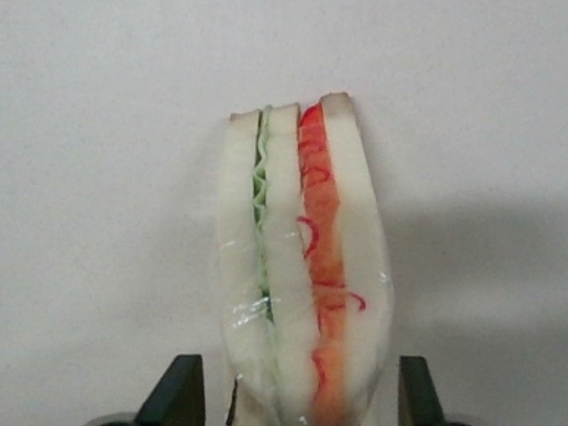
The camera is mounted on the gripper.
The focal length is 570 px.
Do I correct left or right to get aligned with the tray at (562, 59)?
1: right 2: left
1: right
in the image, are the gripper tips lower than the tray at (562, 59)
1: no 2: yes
2: yes
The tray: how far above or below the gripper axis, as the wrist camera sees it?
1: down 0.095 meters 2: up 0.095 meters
2: up 0.095 meters
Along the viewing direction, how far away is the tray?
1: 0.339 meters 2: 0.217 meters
2: 0.217 meters
